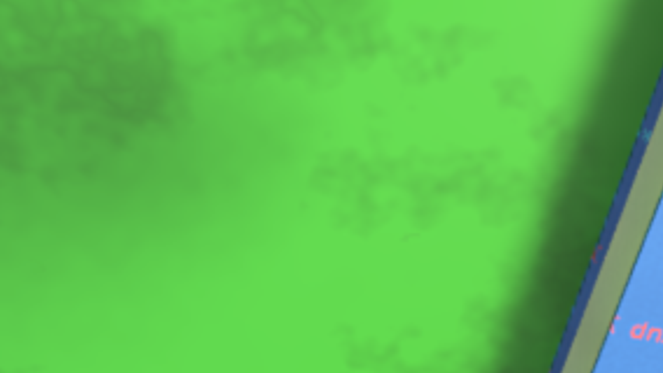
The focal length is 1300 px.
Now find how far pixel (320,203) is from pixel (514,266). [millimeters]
~28 millimeters.
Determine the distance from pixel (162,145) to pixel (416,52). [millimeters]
~34 millimeters.
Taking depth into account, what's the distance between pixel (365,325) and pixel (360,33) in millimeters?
~44 millimeters.
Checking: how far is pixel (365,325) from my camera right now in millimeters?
~179 millimeters.
